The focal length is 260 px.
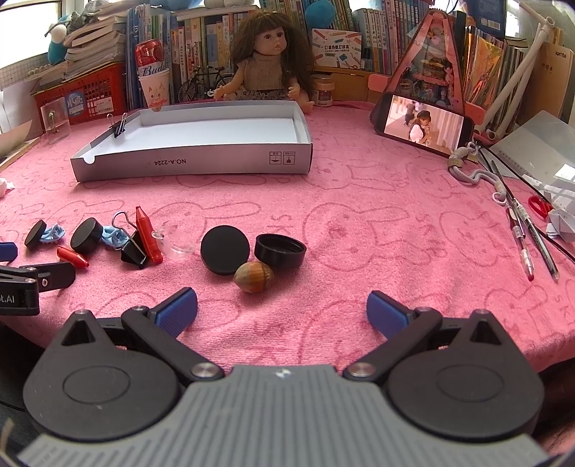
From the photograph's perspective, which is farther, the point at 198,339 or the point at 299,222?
the point at 299,222

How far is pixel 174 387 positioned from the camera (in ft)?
0.16

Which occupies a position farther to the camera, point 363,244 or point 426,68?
point 426,68

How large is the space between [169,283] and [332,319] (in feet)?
0.36

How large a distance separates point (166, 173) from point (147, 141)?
0.15m

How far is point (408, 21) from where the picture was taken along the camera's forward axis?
0.47 m

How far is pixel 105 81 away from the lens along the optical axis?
52.1 cm

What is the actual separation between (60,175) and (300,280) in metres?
0.39

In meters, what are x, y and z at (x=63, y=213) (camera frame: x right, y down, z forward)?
(-0.247, -0.017, 0.224)

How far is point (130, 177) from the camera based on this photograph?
0.910 feet

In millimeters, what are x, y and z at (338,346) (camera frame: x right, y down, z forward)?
(30, 65, 136)

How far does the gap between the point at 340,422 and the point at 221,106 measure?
0.49 m

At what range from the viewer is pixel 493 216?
23.5 cm

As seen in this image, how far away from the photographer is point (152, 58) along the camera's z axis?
46.7cm

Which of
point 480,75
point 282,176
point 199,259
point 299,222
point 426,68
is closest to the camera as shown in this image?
point 199,259

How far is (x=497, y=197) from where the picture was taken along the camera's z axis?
0.899 ft

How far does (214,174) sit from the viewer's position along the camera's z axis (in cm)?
28.3

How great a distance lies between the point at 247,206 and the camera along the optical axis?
0.24 meters

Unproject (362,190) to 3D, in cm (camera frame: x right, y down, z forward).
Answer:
(8.1, -4.0, 26.8)

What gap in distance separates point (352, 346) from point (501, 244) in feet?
0.64

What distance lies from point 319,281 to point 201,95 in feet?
2.00

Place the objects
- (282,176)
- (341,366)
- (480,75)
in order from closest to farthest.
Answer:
(341,366) → (282,176) → (480,75)

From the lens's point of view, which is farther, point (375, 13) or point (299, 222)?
point (375, 13)
